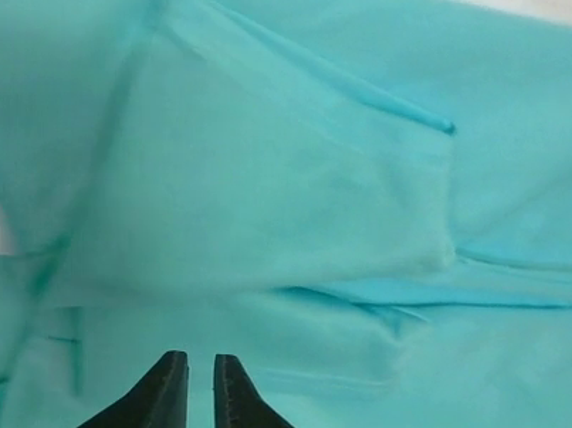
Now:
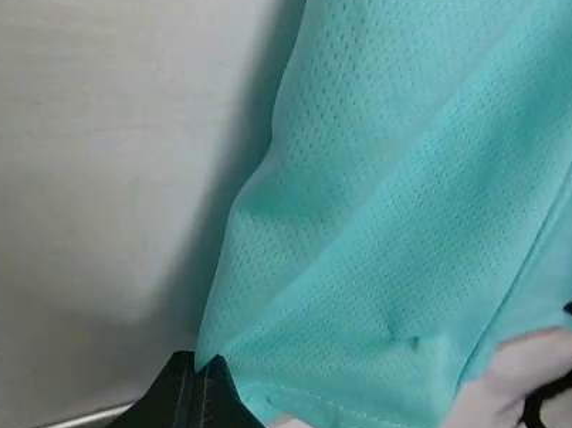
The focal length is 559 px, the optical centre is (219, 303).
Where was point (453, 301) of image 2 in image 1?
out of view
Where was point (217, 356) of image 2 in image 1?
on the gripper
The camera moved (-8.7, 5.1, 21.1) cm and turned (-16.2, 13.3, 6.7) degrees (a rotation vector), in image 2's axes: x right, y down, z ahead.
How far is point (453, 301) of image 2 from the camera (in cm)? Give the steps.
Same point in image 1: out of view, so can't triangulate
Depth ~ 16.8 cm
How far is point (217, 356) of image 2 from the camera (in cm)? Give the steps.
Same point in image 1: it moves with the camera, so can't triangulate
Depth ~ 14.0 cm
